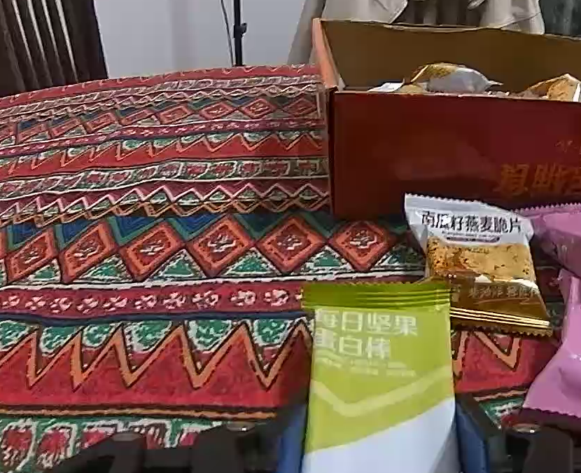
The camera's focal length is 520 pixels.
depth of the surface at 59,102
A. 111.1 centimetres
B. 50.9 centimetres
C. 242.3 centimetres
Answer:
B
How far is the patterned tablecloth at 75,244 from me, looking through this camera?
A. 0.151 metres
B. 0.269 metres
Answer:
B
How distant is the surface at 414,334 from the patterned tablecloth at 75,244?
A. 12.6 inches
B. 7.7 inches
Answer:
B
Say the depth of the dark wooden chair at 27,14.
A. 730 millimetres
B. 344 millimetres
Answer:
A
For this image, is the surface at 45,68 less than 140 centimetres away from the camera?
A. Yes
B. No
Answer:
A
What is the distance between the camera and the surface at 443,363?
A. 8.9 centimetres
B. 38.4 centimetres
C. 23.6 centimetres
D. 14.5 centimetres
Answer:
D
